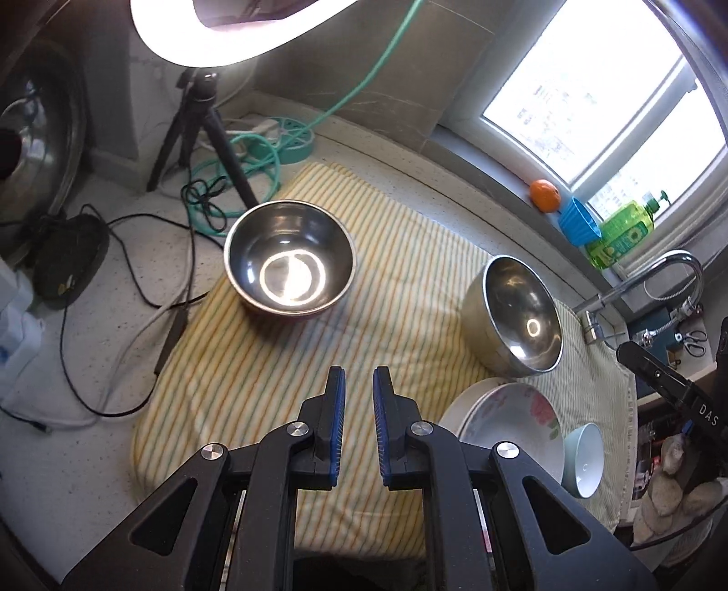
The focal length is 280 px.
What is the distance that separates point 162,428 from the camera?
0.555 feet

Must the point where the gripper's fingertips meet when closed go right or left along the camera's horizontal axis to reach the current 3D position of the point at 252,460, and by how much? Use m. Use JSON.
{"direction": "left", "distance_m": 0.030}

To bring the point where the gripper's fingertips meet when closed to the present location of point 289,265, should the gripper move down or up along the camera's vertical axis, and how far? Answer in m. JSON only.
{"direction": "up", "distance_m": 0.069}

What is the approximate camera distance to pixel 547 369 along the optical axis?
24.6 cm

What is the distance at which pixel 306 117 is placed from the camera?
43.7 centimetres

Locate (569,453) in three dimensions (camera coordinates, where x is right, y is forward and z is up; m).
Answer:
(0.267, 0.241, -0.193)

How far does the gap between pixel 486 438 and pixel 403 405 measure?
0.202 m

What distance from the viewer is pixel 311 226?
0.253 m

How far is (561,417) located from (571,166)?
564mm

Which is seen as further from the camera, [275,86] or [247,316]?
[275,86]

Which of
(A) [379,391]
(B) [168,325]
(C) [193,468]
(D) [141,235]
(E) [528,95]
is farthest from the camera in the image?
(E) [528,95]

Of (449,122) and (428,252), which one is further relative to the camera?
(449,122)

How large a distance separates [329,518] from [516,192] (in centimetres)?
60.4

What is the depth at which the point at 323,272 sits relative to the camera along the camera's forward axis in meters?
0.260

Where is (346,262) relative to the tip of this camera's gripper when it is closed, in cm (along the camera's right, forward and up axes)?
(-1.1, 11.4, 7.0)

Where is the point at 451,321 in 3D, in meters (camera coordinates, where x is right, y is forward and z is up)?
(0.108, 0.315, -0.022)

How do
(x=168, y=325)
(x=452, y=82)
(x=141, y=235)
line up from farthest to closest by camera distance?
1. (x=452, y=82)
2. (x=141, y=235)
3. (x=168, y=325)

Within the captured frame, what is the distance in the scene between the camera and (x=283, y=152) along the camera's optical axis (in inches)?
14.63

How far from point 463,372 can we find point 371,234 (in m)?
0.197

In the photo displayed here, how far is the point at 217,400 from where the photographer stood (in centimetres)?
19.9

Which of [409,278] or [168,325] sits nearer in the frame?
[168,325]

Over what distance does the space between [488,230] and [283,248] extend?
1.407 feet

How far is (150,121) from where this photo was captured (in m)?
0.230

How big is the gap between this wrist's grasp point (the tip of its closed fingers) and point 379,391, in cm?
3.0

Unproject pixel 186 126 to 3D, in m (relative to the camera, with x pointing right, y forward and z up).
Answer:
(-0.175, 0.201, 0.178)

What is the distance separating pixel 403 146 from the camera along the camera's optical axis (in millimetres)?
455

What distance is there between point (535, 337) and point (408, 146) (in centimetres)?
38.9
